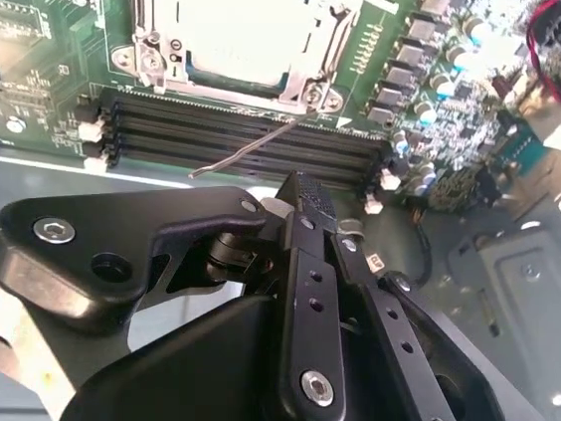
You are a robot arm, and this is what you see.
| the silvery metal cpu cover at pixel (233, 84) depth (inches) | 6.7 |
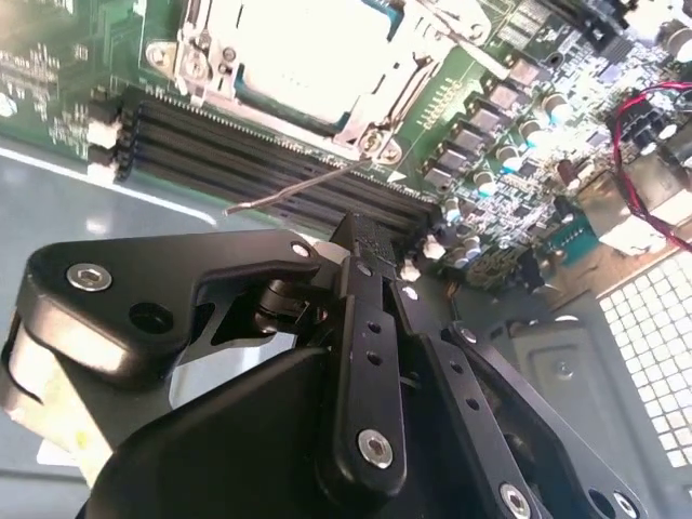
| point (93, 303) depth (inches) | 2.6 |
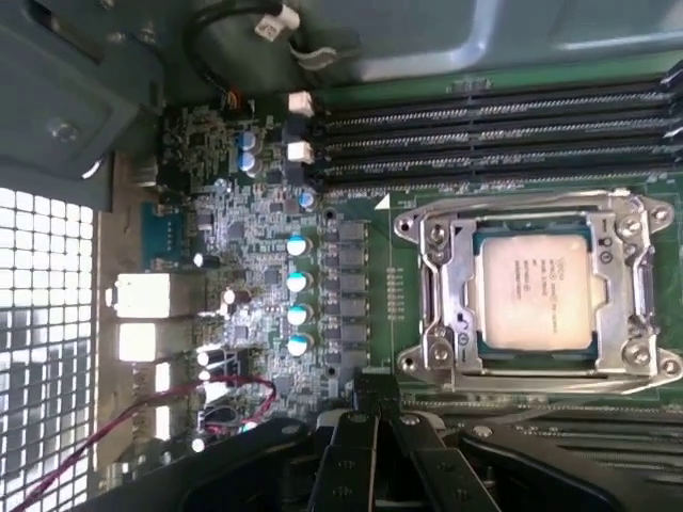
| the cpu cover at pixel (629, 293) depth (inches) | 5.9 |
